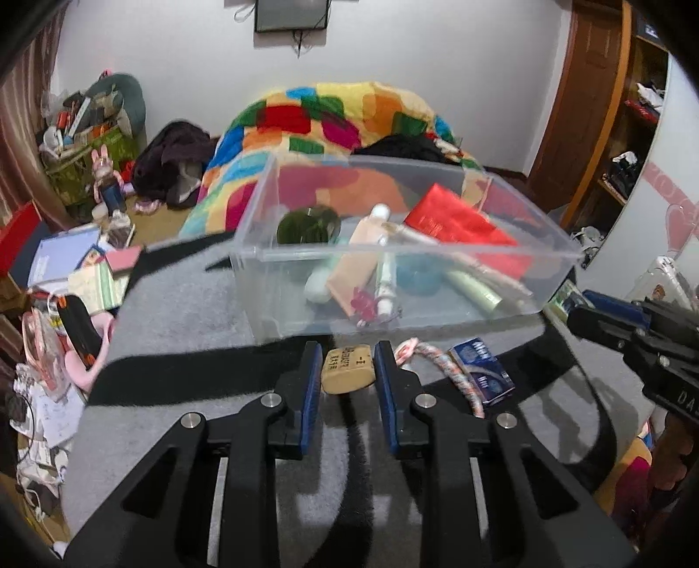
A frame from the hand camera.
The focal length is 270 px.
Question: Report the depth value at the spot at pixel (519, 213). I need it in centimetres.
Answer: Approximately 23.6 centimetres.

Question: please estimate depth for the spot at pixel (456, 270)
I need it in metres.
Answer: Looks like 0.150 metres.

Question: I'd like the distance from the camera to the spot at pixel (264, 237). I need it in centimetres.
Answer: It's 18.4 centimetres away.

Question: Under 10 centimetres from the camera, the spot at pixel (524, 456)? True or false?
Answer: true

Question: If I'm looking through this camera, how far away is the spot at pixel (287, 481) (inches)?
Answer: I'd say 4.2 inches.

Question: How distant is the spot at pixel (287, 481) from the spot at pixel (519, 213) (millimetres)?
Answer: Roughly 302 millimetres.

